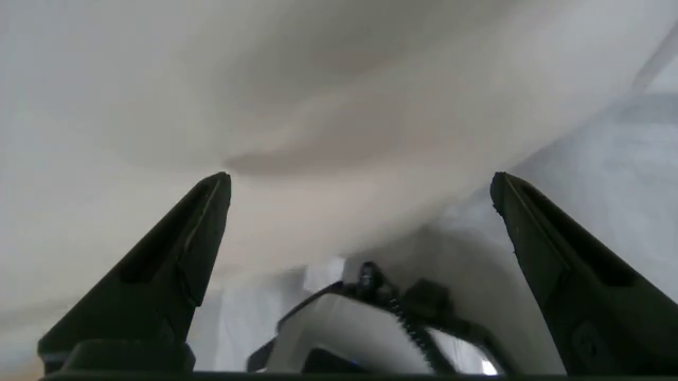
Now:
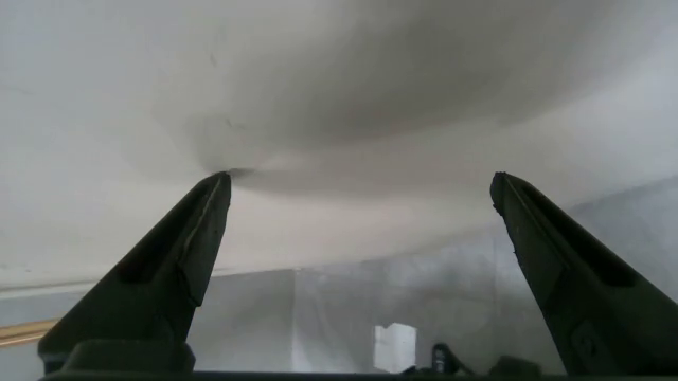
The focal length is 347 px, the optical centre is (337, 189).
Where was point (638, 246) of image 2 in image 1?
[550, 165]
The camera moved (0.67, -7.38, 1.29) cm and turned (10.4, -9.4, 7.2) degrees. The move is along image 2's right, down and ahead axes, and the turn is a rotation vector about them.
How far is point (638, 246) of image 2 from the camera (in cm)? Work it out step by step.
Match in image 1: (550, 165)
Lens distortion: small
Without the rotation = (550, 165) rotated by (-10.4, 9.4, -7.2) degrees = (636, 195)
Disparity in y = 195 − 246 = -51 px
Pixels from centre = 195 − 189 = 6 px
Depth = (focal length × move down − pixels from centre × move ahead) ÷ disparity = (347 × (-7.38) − 6 × 1.29) ÷ (-51) = (-2560.86 − 7.74) ÷ (-51) = -2568.6 ÷ (-51) = 50.4 cm
